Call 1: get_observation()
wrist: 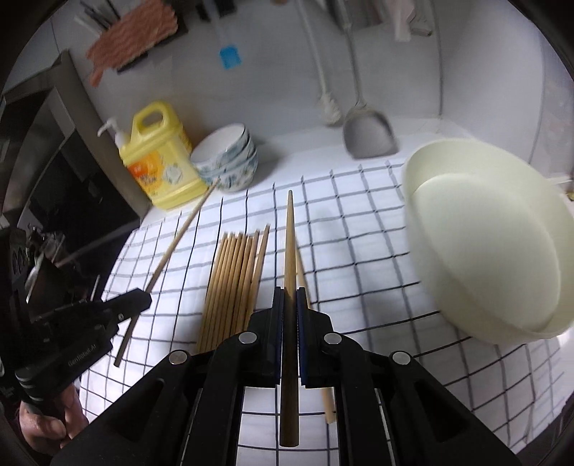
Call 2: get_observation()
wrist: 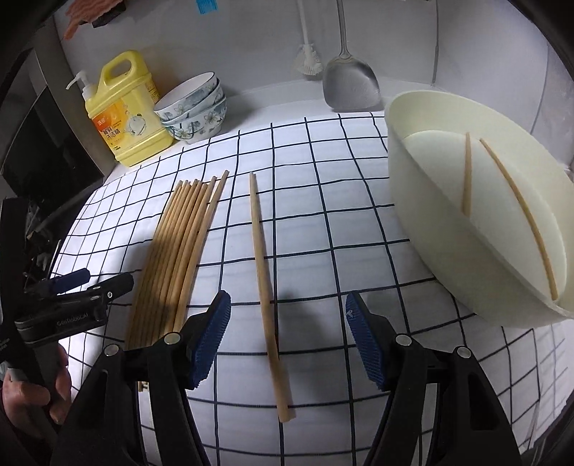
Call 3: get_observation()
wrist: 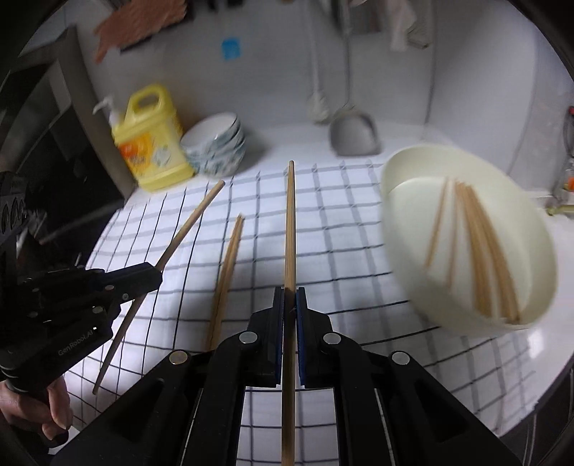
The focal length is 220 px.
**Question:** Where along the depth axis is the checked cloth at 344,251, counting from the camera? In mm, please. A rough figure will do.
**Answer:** 266 mm

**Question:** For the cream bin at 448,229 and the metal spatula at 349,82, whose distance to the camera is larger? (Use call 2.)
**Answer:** The metal spatula

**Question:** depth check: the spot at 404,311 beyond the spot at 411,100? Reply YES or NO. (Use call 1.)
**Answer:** NO

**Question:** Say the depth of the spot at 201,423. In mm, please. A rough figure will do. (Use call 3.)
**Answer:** 38 mm

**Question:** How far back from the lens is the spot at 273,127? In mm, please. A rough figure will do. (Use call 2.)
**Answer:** 272 mm

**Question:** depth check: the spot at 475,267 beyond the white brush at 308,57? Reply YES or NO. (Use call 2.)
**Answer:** NO

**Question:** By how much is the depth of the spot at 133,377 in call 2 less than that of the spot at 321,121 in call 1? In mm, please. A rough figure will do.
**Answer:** 337 mm

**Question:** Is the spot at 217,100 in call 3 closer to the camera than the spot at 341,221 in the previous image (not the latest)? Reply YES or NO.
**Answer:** NO

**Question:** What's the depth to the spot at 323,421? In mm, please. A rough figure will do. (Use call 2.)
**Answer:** 108 mm

